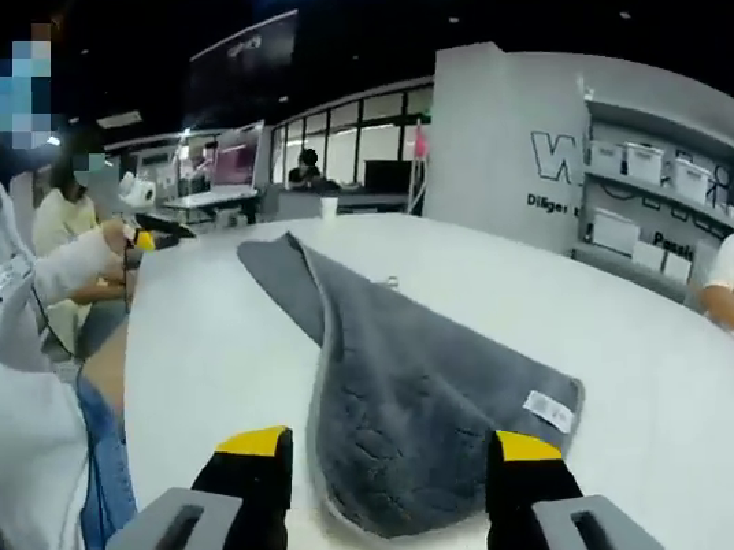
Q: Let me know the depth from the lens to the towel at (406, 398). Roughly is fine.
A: 0.2 m
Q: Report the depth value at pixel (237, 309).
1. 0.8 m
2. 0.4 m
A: 2
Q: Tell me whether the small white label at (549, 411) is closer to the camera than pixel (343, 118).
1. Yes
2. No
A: 1
